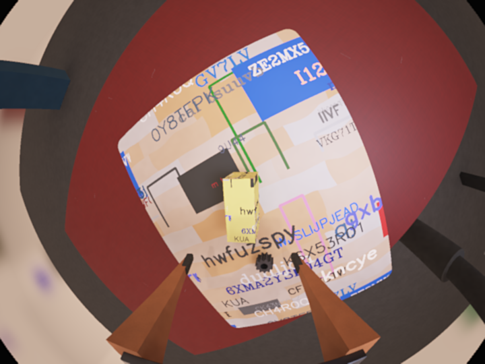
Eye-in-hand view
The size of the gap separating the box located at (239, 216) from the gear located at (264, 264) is 45mm.
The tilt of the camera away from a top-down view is 15 degrees.
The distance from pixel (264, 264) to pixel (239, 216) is 106mm.
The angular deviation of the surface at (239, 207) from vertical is 90 degrees.
